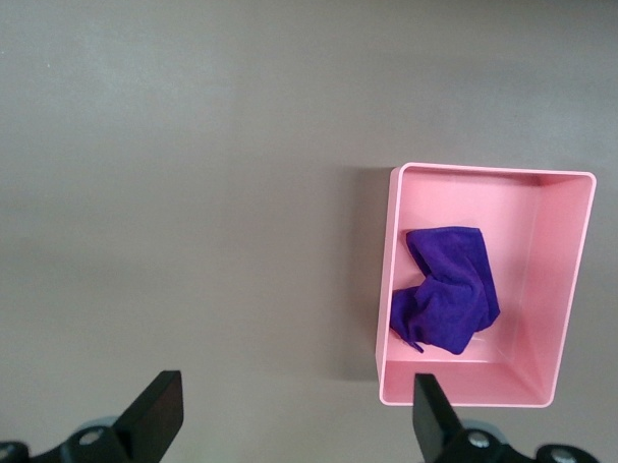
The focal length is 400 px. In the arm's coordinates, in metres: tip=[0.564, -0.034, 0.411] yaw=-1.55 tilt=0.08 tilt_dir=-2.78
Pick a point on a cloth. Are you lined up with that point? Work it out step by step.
Cloth: at (440, 312)
Going straight down, the gripper lands at: (310, 225)
Offset right in the picture: about 0.182 m
Offset up in the picture: about -0.120 m
Picture right, in the arm's axes = (cos(yaw), sin(yaw)) = (cos(-1.55), sin(-1.55)) = (0.021, -1.000)
Picture up, in the arm's axes = (-sin(yaw), cos(yaw)) = (1.000, 0.021)
Move = offset right * picture right + offset up * picture up = 0.182 * (0.021, -1.000) + (-0.120) * (1.000, 0.021) = (-0.116, -0.185) m
Target = tip + move = (0.564, -0.034) + (-0.116, -0.185) = (0.448, -0.219) m
Distance to move = sqrt((-0.116)^2 + (-0.185)^2) = 0.218 m
Lined up (within 0.02 m)? 0.218 >= 0.02, so no
